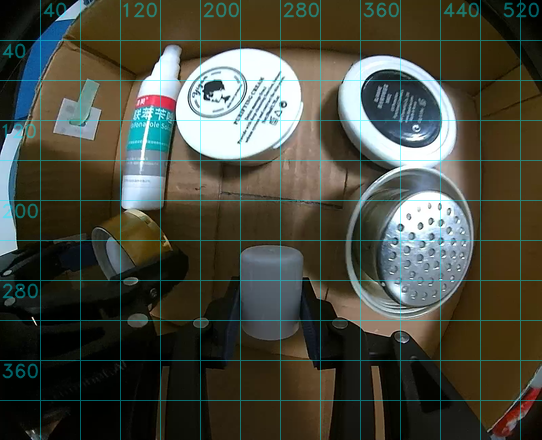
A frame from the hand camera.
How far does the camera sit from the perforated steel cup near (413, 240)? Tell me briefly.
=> It's roughly 63 mm from the lens.
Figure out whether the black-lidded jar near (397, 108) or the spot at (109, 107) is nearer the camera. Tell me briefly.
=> The black-lidded jar near (397, 108), it seems.
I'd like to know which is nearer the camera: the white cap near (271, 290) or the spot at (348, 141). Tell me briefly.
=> The white cap near (271, 290) is in front.
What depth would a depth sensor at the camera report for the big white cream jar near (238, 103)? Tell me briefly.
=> Its depth is about 86 mm.
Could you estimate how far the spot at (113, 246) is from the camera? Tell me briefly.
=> Depth: 110 mm.
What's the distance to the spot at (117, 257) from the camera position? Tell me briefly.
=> About 110 mm.
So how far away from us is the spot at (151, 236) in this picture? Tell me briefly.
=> The depth is 106 mm.
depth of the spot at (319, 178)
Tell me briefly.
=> I'd estimate 121 mm.
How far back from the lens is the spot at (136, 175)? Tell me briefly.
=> Around 110 mm.
